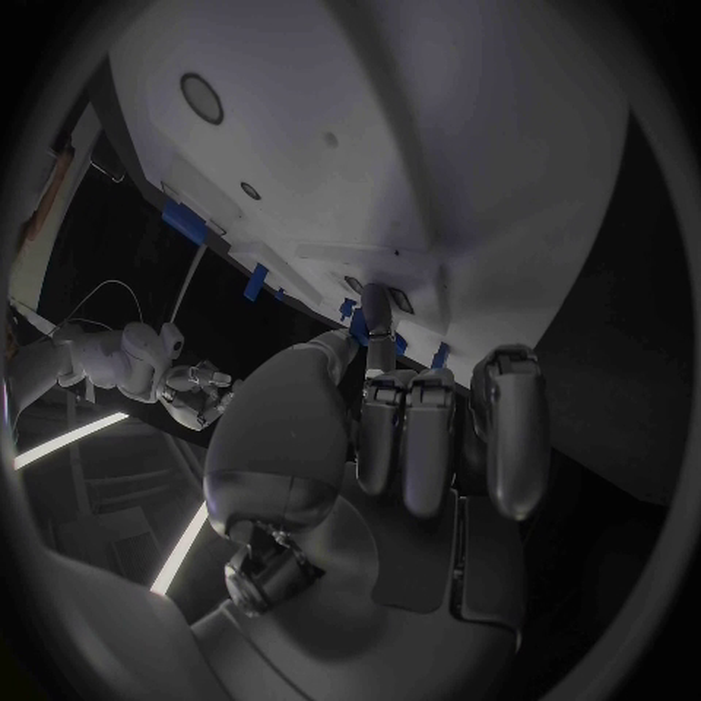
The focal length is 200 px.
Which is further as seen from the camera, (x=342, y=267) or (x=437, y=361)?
(x=437, y=361)

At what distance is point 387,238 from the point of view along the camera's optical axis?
0.074m

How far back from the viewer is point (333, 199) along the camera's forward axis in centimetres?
6.8

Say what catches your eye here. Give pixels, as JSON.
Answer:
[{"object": "board", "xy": [438, 132]}]

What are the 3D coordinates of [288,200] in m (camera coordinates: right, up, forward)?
(-0.031, 0.058, 0.083)

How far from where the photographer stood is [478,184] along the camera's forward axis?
0.138 feet

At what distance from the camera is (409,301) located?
0.370 feet

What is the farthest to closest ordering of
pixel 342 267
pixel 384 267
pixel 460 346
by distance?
1. pixel 460 346
2. pixel 342 267
3. pixel 384 267

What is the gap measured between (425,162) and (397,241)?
0.091ft

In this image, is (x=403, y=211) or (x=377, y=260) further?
(x=377, y=260)

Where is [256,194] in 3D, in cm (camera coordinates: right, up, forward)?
(-5.3, 6.9, 9.0)

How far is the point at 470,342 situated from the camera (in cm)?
13.1

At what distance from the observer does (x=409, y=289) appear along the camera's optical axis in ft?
0.331

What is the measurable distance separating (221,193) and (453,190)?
0.540 ft

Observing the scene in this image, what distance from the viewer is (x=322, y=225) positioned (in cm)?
9.1

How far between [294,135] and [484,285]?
88 millimetres

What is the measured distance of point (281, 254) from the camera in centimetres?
19.9

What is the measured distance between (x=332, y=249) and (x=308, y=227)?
0.027m
